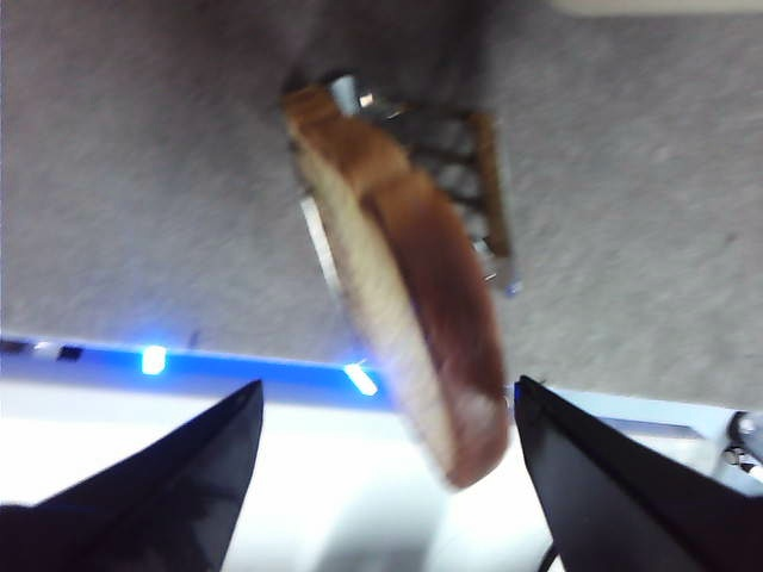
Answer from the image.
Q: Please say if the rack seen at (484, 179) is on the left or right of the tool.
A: Right
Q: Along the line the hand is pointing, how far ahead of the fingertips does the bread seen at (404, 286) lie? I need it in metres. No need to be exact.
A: 0.03 metres
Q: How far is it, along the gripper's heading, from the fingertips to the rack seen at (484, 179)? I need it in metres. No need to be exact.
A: 0.17 metres
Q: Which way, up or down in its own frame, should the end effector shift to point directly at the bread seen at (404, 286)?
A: Up
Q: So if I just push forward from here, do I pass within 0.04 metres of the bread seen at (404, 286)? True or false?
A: True
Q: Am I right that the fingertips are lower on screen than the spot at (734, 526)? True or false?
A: False
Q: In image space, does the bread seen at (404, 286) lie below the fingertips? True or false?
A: False
